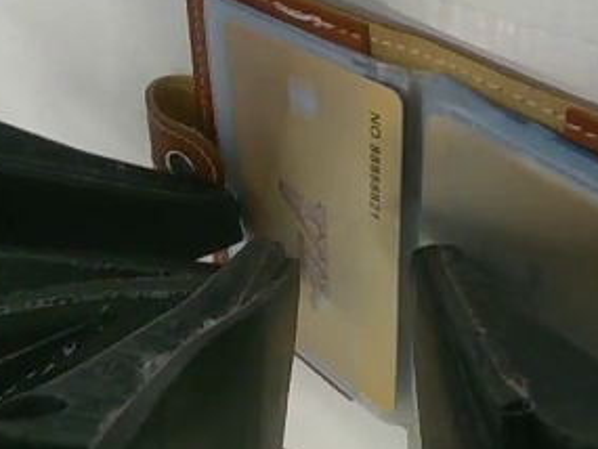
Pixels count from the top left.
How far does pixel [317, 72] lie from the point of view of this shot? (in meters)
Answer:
0.160 meters.
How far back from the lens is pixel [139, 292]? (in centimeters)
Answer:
17.0 centimeters.
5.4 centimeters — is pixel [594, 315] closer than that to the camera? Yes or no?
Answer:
No.
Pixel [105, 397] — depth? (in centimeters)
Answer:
7.7 centimeters.
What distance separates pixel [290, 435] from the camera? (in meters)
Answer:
0.268 meters.
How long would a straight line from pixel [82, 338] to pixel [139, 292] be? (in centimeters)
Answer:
1.5 centimeters.
